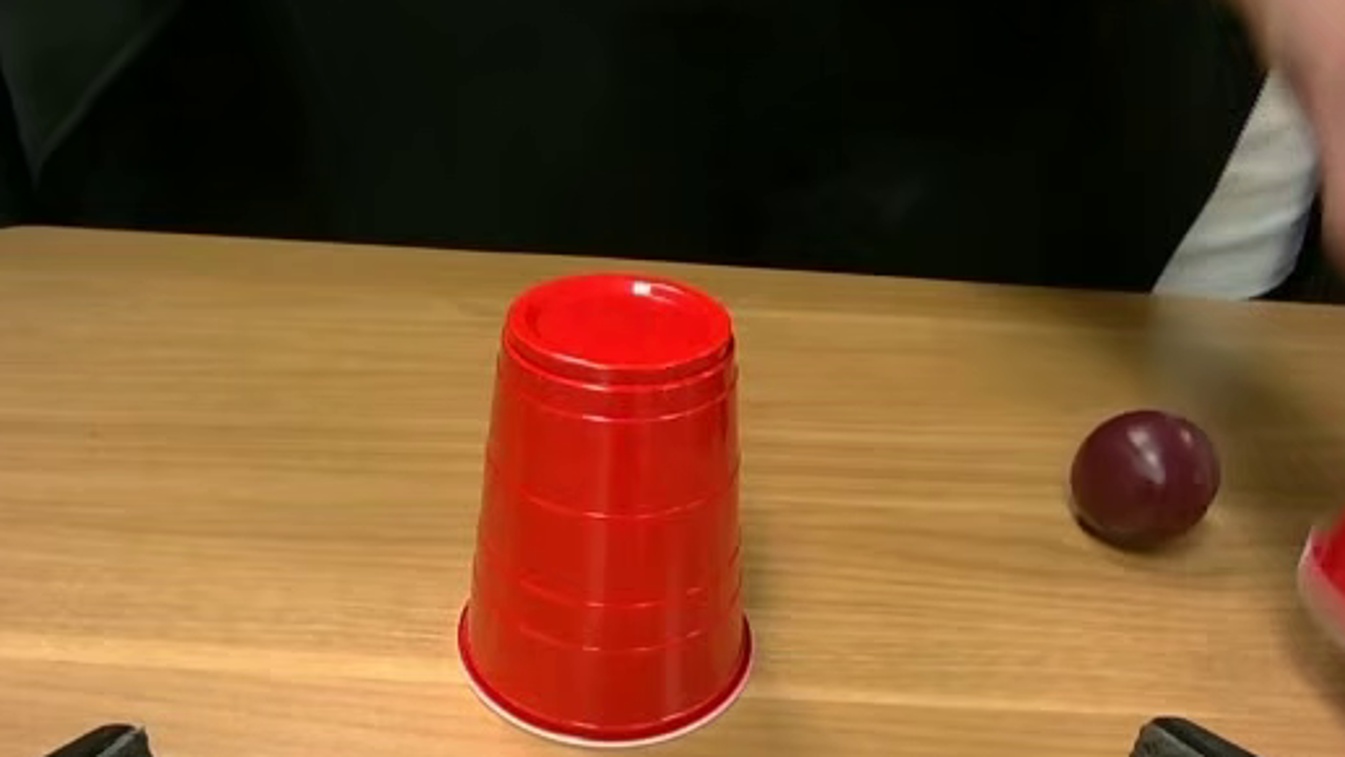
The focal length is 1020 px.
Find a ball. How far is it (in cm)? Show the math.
Position in the image: (1148, 469)
Endpoints: (1144, 412), (1144, 547)
Apparent size = 547 - 412 = 135 px
Actual size ~ 5.1 cm
Depth = focal length * actual size / apparent size = 1020 * 5.1 / 135 = 38.5 cm
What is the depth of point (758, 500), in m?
0.402
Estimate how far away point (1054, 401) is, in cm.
48.7
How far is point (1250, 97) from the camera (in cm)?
60.1
